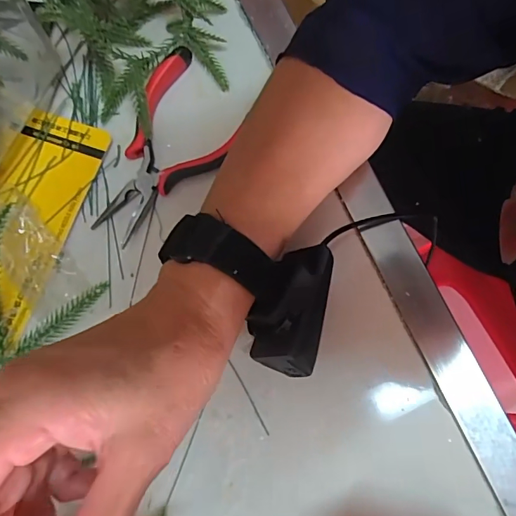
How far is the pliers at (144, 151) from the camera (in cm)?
29.3
